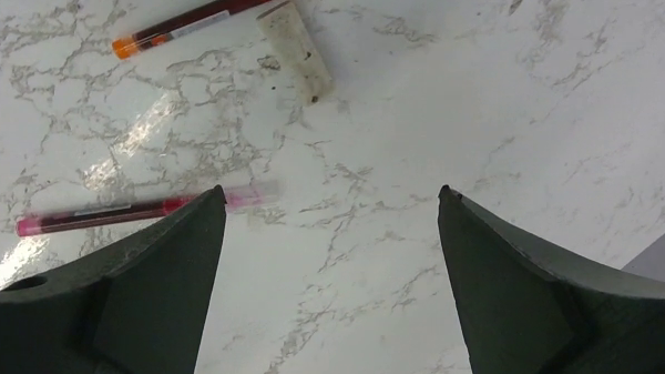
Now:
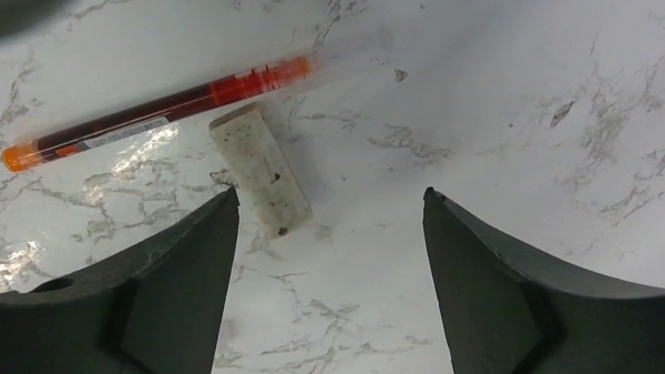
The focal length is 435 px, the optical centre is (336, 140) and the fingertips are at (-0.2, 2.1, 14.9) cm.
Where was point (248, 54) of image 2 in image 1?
out of view
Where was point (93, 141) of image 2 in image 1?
[177, 31]
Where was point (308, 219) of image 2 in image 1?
[332, 90]
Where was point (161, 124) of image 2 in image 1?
[224, 17]
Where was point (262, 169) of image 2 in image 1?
[298, 48]
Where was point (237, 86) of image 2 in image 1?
out of view
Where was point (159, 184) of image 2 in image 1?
[220, 69]
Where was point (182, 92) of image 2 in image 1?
out of view
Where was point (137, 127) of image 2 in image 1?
[208, 19]
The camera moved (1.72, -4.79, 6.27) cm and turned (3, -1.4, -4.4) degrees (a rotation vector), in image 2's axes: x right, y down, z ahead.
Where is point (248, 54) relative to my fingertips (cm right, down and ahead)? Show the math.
In image 1: out of view, so can't triangulate
Depth by eye ~ 16.1 cm
Right of the camera = (x - centre x) * depth / focal length = (248 - 336) * 16.1 / 435 = -3.3 cm
Down from the camera = (y - centre y) * depth / focal length = (54 - 140) * 16.1 / 435 = -3.2 cm
From the fingertips = (right, down, depth) - fingertips = (-3.3, -3.2, 16.1) - (-0.2, 2.1, 14.9) = (-3.1, -5.3, 1.2) cm
If I closed now, would that point be between the fingertips? no
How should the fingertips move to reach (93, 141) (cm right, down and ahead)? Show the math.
In image 1: (177, 31)
Lens distortion: small
Corrected for the turn = (177, 31) rotated by (-3, 1.4, 4.4) degrees = (199, 45)
Shift in x = 199 - 93 = 106 px
Pixels from centre = 199 - 336 = -137 px
Depth = (focal length * move right - pixels from centre * move ahead) / shift = (435 * 1.72 - (-137) * 6.27) / 106 = (748.2 - (-858.99)) / 106 = 1607.19 / 106 = 15.2 cm
Right of the camera = (x - centre x) * depth / focal length = (93 - 336) * 15.2 / 435 = -8.5 cm
Down from the camera = (y - centre y) * depth / focal length = (141 - 140) * 15.2 / 435 = 0.0 cm
From the fingertips = (right, down, depth) - fingertips = (-8.5, 0.0, 15.2) - (-0.2, 2.1, 14.9) = (-8.3, -2.1, 0.3) cm
If I closed now, would that point be between the fingertips? no
